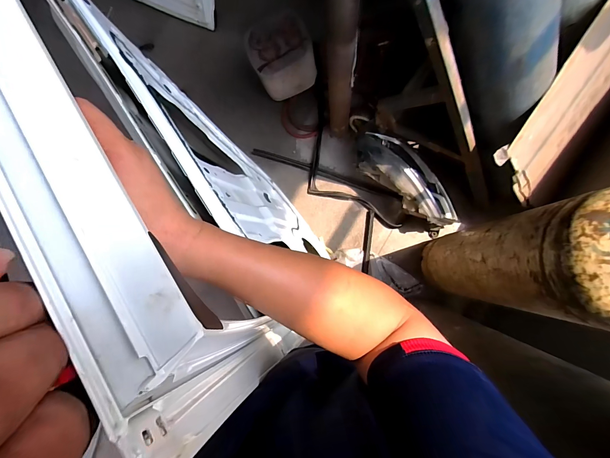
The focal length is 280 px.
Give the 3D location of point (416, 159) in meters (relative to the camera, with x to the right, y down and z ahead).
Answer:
(0.484, -0.299, 1.226)

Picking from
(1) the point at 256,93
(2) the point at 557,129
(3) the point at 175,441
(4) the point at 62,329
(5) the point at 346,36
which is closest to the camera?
(4) the point at 62,329

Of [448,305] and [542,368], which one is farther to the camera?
[448,305]

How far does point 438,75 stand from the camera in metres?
0.779

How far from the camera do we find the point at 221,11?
4.916 feet

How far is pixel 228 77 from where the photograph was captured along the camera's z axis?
160.3 centimetres

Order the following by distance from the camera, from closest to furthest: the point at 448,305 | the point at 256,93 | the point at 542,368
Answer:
the point at 542,368, the point at 448,305, the point at 256,93

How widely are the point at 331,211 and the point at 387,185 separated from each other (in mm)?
308

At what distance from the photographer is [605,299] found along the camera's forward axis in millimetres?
450

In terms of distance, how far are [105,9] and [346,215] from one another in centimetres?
191.2

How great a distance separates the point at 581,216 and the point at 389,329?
0.443 metres

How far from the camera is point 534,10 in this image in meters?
0.623

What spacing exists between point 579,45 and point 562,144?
31.7cm

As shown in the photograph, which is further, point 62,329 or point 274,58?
point 274,58

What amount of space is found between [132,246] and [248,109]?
1.639 metres

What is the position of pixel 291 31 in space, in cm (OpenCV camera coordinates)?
(-5.5, -84.2, 120.2)

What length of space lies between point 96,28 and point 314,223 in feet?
3.353

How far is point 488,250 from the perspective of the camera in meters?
0.712

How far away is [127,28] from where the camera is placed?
1.677 m

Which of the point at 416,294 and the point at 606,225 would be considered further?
the point at 416,294

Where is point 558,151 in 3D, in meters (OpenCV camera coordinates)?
(0.865, -0.265, 0.963)

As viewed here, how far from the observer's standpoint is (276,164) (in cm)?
145.0

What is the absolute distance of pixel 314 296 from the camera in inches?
10.35
